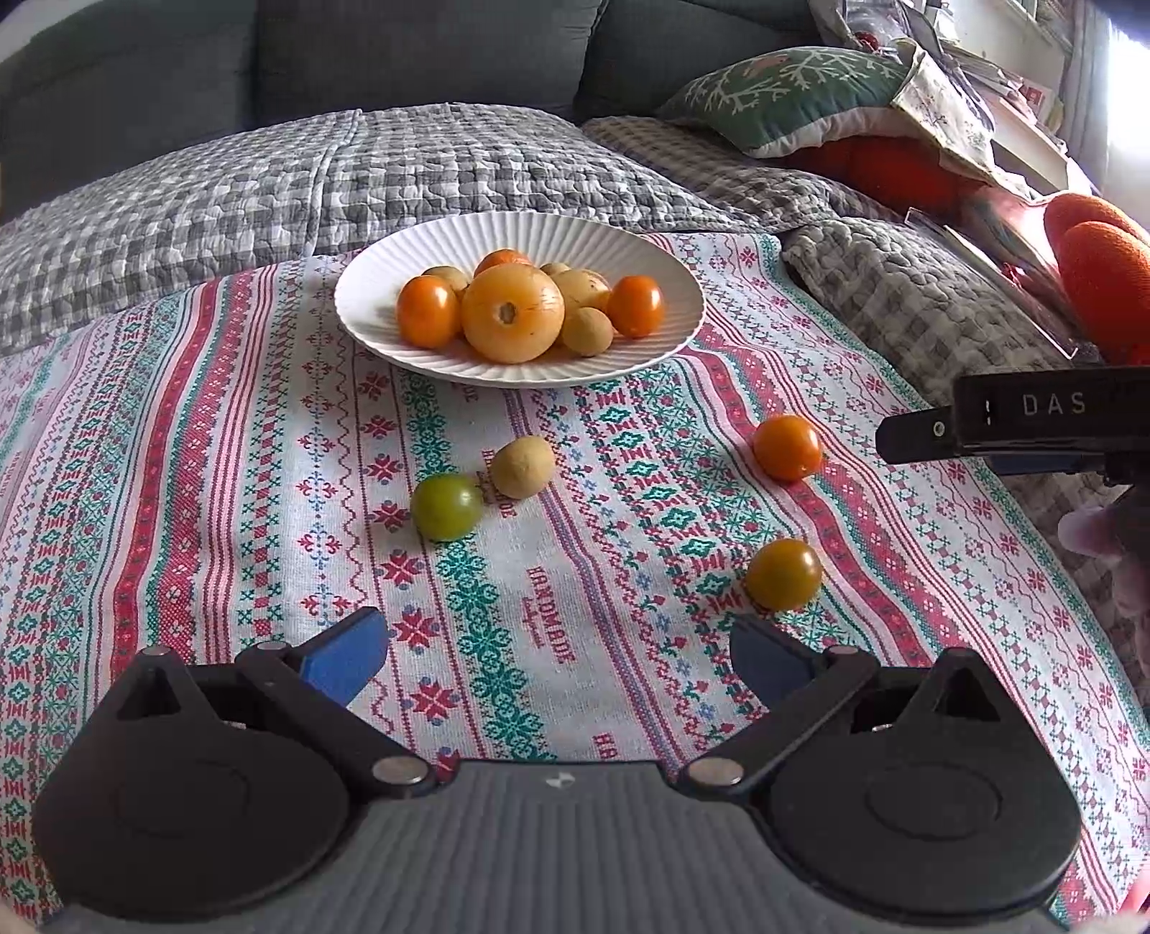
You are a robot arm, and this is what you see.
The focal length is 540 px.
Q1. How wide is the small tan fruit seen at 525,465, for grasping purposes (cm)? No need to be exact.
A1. 3 centimetres.

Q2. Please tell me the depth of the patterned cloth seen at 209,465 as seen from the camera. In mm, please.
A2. 213 millimetres.

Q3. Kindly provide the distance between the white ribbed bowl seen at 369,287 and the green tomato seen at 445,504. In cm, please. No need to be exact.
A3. 16 centimetres.

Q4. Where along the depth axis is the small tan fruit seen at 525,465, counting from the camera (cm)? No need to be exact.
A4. 22 centimetres.

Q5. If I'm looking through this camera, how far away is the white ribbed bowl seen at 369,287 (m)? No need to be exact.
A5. 0.28 metres.

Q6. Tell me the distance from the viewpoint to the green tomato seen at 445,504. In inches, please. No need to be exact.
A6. 8 inches.

